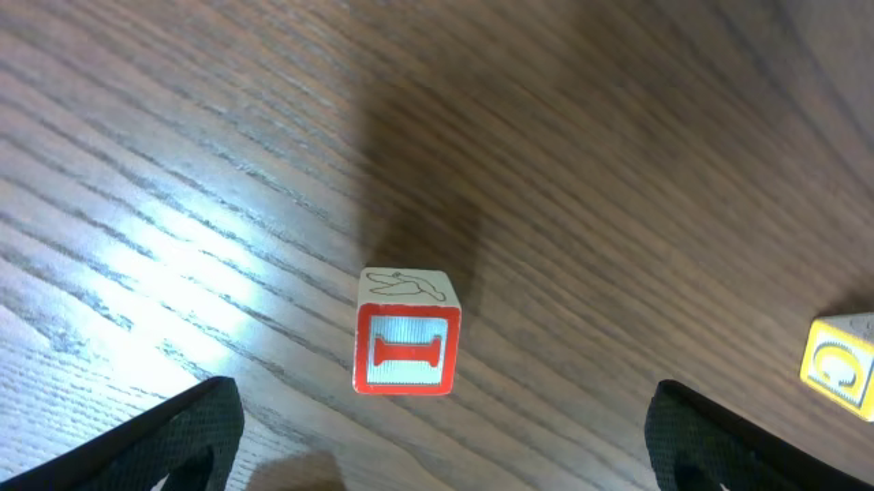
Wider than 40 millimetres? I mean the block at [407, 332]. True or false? false
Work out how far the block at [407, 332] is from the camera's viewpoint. Somewhere near 12.8 centimetres.
